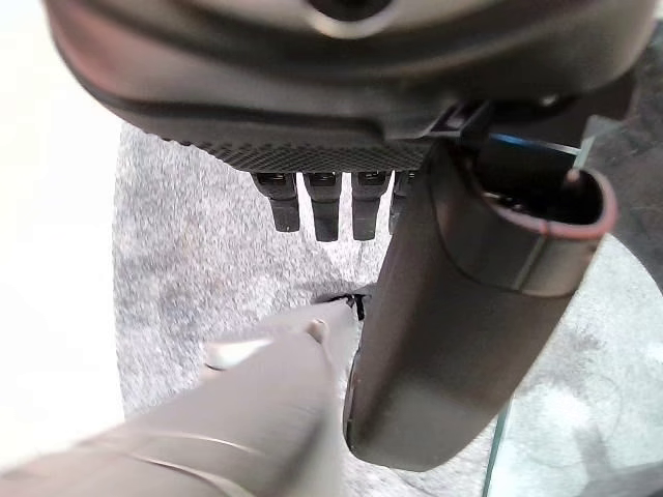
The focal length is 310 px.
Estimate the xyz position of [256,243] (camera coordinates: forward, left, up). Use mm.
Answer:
(567, 160, 34)

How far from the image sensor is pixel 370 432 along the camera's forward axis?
8.3 centimetres

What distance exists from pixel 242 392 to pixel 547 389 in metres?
0.54

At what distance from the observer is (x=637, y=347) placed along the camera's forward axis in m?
0.52

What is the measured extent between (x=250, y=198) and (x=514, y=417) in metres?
0.60

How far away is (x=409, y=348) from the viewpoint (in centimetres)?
6.3

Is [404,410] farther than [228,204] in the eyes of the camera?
No

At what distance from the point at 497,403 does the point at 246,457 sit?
0.11m

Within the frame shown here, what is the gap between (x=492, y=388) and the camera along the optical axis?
0.217 ft

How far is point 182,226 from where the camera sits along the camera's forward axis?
0.57 m

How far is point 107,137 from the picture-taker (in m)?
0.60

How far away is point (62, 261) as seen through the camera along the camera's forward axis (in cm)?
59.2

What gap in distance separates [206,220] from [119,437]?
0.50 metres

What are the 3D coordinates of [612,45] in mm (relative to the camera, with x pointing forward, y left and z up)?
(43, -38, 31)

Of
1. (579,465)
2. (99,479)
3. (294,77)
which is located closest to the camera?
(294,77)

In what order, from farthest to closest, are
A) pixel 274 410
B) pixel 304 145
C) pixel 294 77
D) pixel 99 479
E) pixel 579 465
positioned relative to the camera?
pixel 579 465 → pixel 274 410 → pixel 99 479 → pixel 304 145 → pixel 294 77

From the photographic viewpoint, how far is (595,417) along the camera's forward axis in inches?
20.32

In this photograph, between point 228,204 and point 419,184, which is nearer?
point 419,184

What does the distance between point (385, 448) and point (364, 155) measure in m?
0.08

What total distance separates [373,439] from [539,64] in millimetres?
89

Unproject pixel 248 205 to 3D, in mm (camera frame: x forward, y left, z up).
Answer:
(572, 176, 104)

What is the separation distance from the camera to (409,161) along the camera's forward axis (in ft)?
0.28

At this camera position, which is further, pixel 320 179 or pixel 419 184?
pixel 320 179
